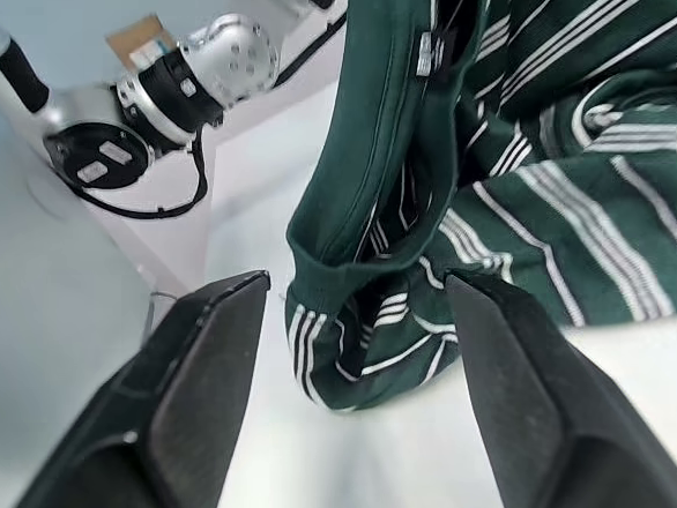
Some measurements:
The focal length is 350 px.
Estimate the distance between the camera and the spot at [419, 455].
About 15.3cm.
Looking at this photo, what's the depth of the spot at [341, 423]?
About 17.9cm.
depth of the spot at [656, 303] relative to the spot at [473, 299], how much more
About 6.1cm.
what's the real distance the spot at [419, 455] to the spot at [186, 60]
About 30.5cm.
